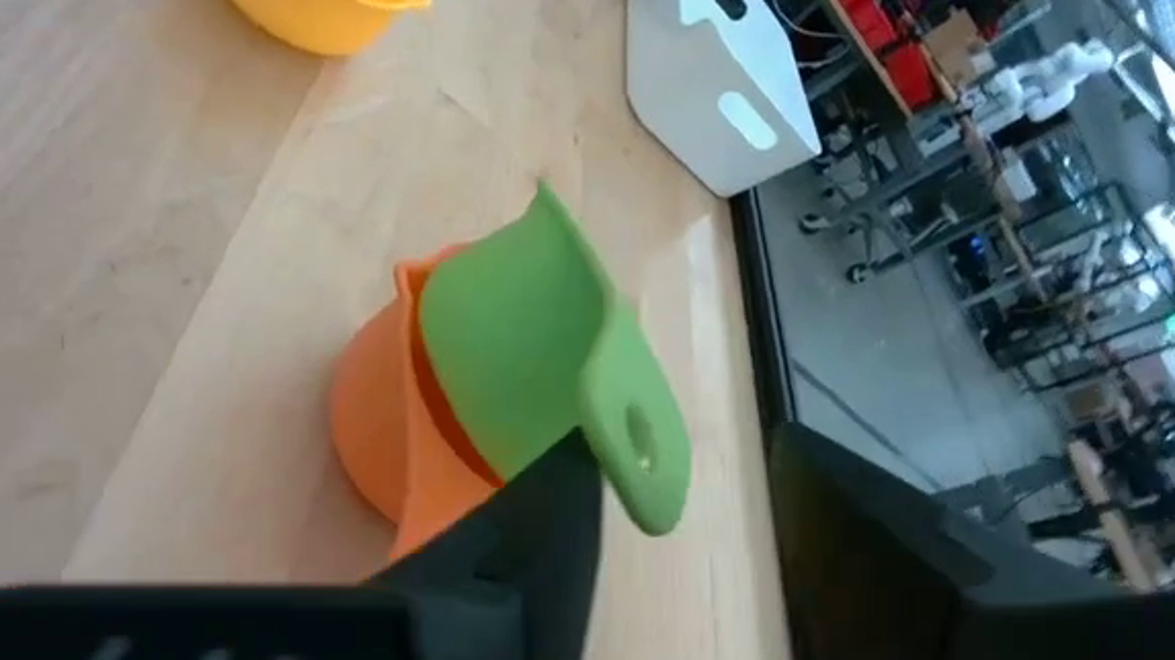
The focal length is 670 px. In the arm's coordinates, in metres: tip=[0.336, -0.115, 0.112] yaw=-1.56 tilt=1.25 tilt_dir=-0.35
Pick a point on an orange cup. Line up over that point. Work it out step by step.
Orange cup: at (421, 474)
Where the gripper would land: (316, 621)
Error right in the image ~ -0.012 m, after correcting for the viewing angle (in raw pixels, the point is right of the landing spot)
Error up in the image ~ 0.016 m
Image right, in the arm's axes = (cos(yaw), sin(yaw)) = (cos(-1.56), sin(-1.56)) = (0.011, -1.000)
Image up, in the arm's axes = (-sin(yaw), cos(yaw)) = (1.000, 0.011)
Move = error right * image right + error up * image up = -0.012 * (0.011, -1.000) + 0.016 * (1.000, 0.011) = (0.016, 0.012) m
Target = tip + move = (0.336, -0.115) + (0.016, 0.012) = (0.352, -0.103) m
Length of the move = sqrt(0.016**2 + 0.012**2) = 0.02000 m
Lined up before the move (within 0.02 m)? 0.02000 >= 0.02, so no
